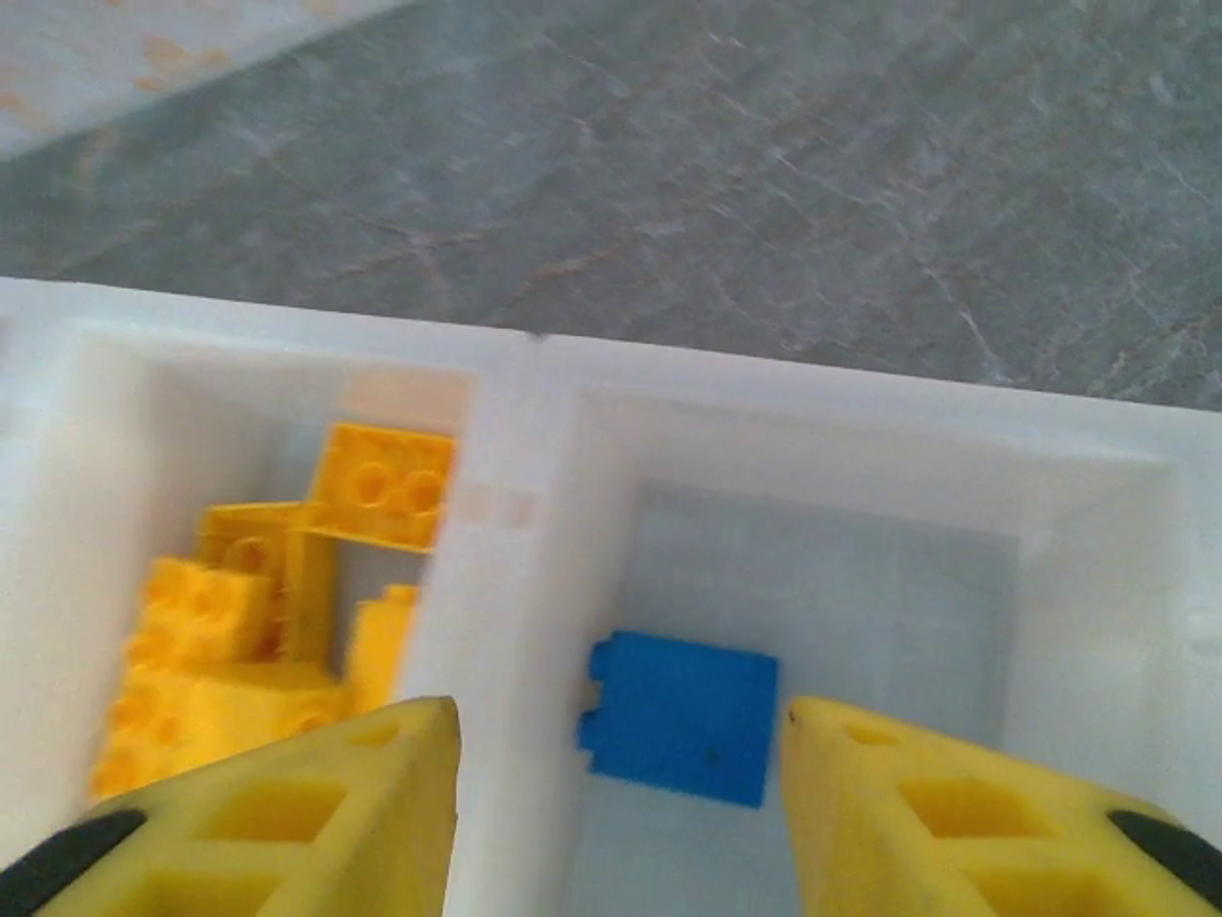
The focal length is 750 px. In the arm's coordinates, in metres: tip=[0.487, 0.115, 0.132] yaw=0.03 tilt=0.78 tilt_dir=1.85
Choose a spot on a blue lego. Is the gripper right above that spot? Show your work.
Blue lego: at (678, 719)
Where the gripper would land: (702, 708)
Error right in the image ~ -0.005 m
Error up in the image ~ -0.003 m
Image right, in the arm's axes = (cos(yaw), sin(yaw)) = (cos(0.03), sin(0.03)) = (1.000, 0.030)
Image up, in the arm's axes = (-sin(yaw), cos(yaw)) = (-0.030, 1.000)
Move = error right * image right + error up * image up = -0.005 * (1.000, 0.030) + (-0.003) * (-0.030, 1.000) = (-0.005, -0.003) m
Target = tip + move = (0.487, 0.115) + (-0.005, -0.003) = (0.482, 0.112) m
Distance to move = sqrt((-0.005)**2 + (-0.003)**2) = 0.006 m
Lined up (within 0.02 m)? 0.006 < 0.02, so yes
